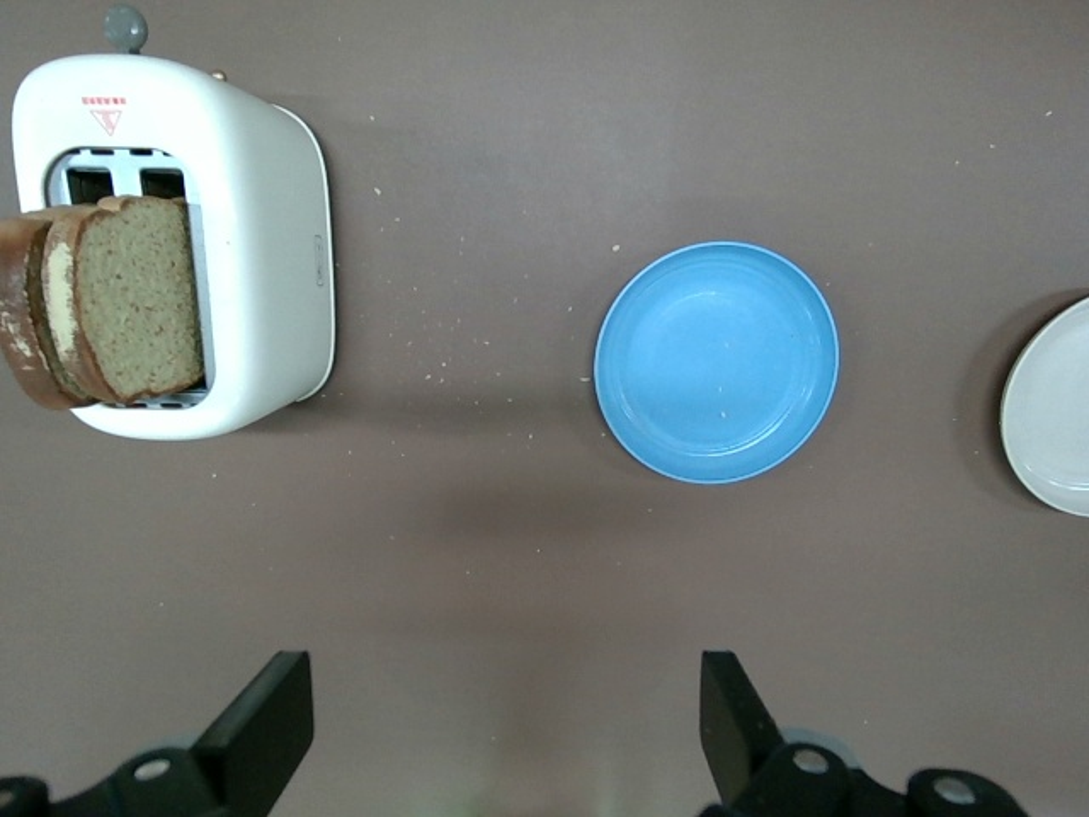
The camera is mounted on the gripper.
Input: What sign is the white toaster's horizontal offset from centre if leftward counts as positive, negative or positive?
Output: Positive
Input: Is the claim 'the blue plate @ (715, 361) is not on the right side of the photo' correct?
Output: No
Input: A person stands in front of the camera, facing it. Which of their hands, right or left, is farther from the white toaster?
Output: Left
